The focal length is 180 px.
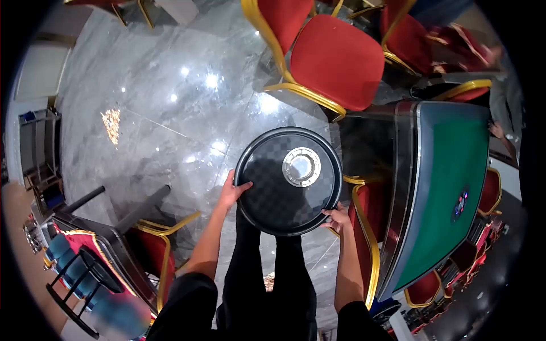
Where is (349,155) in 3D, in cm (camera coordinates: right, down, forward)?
(54.5, -8.4, 105.4)

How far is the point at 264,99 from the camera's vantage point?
996 millimetres

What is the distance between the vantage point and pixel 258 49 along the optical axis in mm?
889

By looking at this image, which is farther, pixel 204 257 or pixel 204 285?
pixel 204 257

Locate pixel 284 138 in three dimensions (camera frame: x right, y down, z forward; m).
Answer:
(0.061, -0.094, 0.556)

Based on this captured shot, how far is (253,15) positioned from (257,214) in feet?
1.861

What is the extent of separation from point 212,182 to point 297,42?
3.212 feet

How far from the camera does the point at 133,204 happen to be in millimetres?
1126

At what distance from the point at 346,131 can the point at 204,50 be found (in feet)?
3.476

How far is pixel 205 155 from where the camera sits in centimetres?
111.4

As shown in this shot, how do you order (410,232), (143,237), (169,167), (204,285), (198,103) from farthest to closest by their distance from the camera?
(169,167), (198,103), (143,237), (410,232), (204,285)

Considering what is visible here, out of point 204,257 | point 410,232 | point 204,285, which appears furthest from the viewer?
point 410,232

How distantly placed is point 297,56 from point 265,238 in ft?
3.995

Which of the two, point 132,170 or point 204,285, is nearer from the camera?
point 204,285

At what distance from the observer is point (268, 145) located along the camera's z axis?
0.558 metres

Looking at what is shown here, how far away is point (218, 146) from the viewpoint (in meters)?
1.099

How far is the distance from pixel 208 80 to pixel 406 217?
4.005 ft

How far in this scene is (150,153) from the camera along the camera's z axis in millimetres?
1078

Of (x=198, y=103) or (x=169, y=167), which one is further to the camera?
(x=169, y=167)

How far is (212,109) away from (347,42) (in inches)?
33.65

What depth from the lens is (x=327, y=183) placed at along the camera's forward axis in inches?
23.11

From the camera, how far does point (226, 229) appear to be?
1219mm

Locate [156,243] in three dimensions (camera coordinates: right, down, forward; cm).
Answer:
(-65.5, 45.2, 82.3)
